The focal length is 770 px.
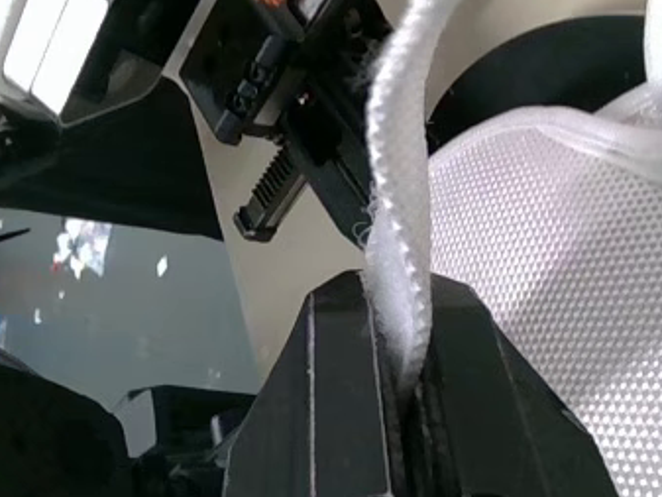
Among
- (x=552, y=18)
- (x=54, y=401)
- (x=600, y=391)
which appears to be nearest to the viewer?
(x=600, y=391)

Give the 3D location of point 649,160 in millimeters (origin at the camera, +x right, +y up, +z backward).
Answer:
(66, 18, -160)

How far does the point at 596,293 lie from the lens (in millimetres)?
160

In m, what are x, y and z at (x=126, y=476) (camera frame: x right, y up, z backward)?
(-0.092, -0.103, -0.346)

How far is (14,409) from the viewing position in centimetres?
31.3

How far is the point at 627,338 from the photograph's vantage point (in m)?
0.151

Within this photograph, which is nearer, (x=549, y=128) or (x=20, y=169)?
(x=549, y=128)

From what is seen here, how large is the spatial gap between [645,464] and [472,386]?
9.0cm

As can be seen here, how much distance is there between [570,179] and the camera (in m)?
0.175

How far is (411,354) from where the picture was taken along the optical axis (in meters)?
0.073

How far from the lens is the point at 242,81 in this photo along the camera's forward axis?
21.4 centimetres

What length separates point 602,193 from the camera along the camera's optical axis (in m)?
0.167

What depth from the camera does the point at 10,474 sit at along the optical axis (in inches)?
11.66

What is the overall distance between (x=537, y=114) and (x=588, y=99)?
0.048 feet

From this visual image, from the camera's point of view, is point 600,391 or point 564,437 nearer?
point 564,437

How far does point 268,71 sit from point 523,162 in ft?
0.242

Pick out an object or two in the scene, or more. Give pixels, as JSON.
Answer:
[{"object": "strap", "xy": [403, 156]}]

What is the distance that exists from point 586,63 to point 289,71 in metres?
0.079
